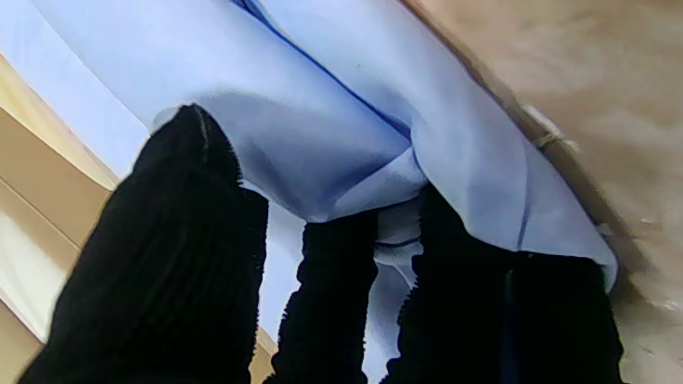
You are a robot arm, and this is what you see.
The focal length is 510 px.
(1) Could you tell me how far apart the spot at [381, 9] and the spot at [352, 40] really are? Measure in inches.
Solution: I'd say 0.3 inches.
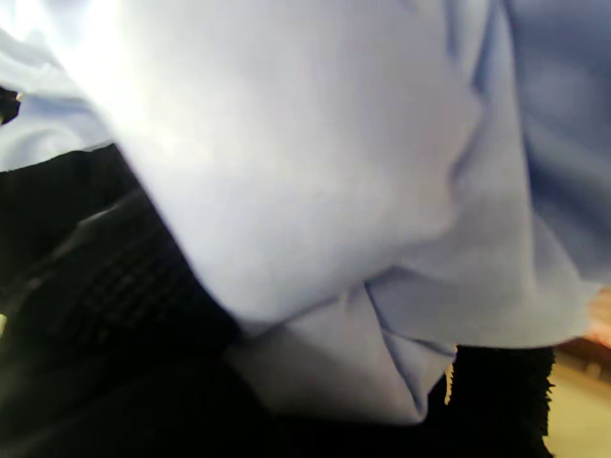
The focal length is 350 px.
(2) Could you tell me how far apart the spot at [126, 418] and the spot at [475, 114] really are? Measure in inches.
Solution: I'd say 3.0 inches.
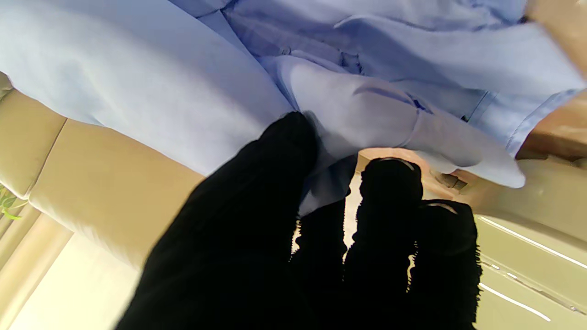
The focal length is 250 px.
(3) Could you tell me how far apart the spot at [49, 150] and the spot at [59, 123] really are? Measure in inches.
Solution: I'd say 2.3 inches.
